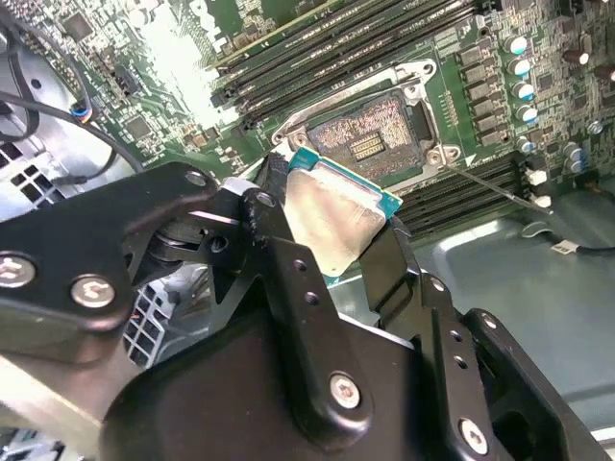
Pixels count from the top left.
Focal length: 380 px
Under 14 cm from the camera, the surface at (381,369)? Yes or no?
yes
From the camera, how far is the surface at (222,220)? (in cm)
about 10.4 cm
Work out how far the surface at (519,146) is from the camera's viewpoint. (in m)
about 0.230 m
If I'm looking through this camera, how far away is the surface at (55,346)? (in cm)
about 5.6 cm
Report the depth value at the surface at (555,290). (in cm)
about 21.1 cm
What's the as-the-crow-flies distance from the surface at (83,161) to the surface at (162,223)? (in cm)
about 21.4 cm
